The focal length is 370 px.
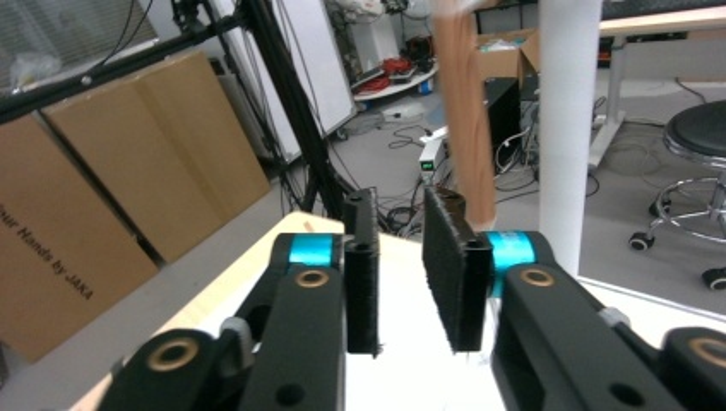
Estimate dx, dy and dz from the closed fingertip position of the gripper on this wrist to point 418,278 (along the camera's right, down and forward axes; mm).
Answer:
(77, 107, 462)

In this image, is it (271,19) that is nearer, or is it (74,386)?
(271,19)

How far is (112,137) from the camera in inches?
65.97

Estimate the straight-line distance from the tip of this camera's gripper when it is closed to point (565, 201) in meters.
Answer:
0.102

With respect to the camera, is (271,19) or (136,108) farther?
(136,108)

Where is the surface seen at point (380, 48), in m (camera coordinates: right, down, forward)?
(0.141, -1.213, 2.889)

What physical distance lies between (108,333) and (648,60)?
2994 mm

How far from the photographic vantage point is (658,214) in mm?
1284

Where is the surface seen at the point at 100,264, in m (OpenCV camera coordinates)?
(-1.247, 0.284, 1.753)

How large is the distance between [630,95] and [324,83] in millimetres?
1789

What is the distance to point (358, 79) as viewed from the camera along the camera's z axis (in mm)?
2923

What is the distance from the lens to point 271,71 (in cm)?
141.6

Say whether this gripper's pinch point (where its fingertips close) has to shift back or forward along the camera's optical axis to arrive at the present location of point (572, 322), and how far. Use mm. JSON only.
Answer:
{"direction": "back", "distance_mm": 56}

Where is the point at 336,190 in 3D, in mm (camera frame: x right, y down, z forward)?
(-118, -62, 1677)

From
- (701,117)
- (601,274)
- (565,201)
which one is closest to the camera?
(565,201)

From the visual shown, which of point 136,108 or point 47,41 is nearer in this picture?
point 136,108

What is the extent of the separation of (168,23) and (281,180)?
45.17 inches

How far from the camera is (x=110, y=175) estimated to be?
170.2cm

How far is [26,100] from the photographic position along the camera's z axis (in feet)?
3.133

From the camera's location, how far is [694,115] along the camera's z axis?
104.8 centimetres

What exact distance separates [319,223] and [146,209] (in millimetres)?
1437

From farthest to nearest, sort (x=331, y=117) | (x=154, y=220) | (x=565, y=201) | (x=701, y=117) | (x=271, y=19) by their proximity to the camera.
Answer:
1. (x=331, y=117)
2. (x=154, y=220)
3. (x=271, y=19)
4. (x=701, y=117)
5. (x=565, y=201)

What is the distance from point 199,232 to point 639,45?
251.8cm

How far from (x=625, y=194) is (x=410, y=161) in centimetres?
103.4

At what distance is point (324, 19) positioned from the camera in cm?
242.2

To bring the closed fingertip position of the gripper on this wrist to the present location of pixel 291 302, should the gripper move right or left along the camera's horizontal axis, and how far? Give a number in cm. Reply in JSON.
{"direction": "left", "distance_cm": 2.1}

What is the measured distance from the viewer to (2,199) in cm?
146.1
